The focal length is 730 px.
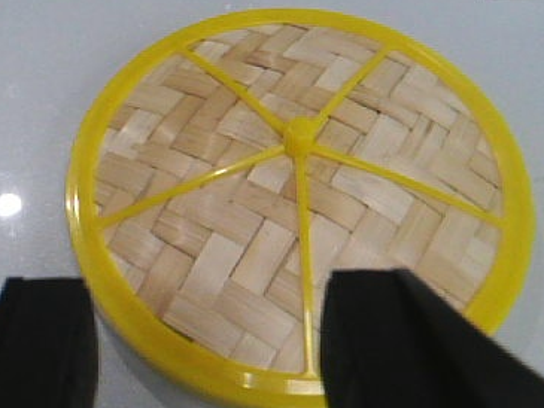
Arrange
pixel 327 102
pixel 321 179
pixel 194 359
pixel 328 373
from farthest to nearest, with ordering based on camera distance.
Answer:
pixel 327 102 → pixel 321 179 → pixel 194 359 → pixel 328 373

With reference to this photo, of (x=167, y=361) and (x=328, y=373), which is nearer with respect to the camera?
(x=328, y=373)

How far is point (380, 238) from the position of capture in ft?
1.057

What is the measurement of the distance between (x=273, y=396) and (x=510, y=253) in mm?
124

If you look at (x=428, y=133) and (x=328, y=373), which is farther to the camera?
(x=428, y=133)

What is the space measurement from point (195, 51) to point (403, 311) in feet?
0.983

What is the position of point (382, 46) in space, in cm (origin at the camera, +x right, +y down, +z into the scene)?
(5.8, -8.3, 39.1)

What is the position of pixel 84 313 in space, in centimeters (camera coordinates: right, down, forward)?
(-2.5, 1.5, 10.0)

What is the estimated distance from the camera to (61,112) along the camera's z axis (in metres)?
0.384

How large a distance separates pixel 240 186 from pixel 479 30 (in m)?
0.199

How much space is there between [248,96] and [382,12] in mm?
131

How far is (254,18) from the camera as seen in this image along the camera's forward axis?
0.401m

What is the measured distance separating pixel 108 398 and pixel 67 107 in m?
0.157

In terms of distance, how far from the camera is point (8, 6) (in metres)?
0.420

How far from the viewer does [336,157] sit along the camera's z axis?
0.333 metres

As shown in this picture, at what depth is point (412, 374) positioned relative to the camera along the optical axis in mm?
92

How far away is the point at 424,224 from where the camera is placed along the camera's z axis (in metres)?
0.332

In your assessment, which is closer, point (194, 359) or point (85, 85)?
point (194, 359)

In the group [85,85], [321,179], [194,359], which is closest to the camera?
[194,359]

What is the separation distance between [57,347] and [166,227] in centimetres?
23.1

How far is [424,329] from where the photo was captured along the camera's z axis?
0.319 feet

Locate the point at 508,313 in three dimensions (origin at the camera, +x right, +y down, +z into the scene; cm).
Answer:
(10.4, 4.7, 34.8)

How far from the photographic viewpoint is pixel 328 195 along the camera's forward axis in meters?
0.325
